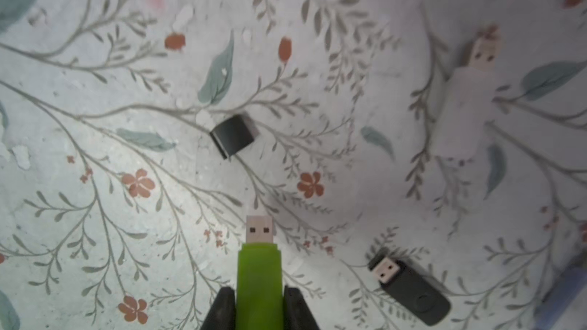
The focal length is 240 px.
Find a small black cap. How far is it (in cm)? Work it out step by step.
Pixel: (233, 135)
Endpoints: (216, 146), (246, 126)
Apparent span = √((246 - 216)² + (146 - 126)²) = 36 px
Physical span ≈ 1.7 cm
Depth = focal length × physical span / apparent span = 240 × 1.7 / 36 = 11.3 cm
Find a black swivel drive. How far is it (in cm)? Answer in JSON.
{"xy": [409, 290], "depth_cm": 13.6}
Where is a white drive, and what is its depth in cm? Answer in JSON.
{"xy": [464, 108], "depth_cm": 11.1}
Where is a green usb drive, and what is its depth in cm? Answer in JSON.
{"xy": [258, 309], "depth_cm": 8.4}
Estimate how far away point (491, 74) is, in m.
0.113
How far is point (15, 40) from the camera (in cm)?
10.8
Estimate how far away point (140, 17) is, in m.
0.107
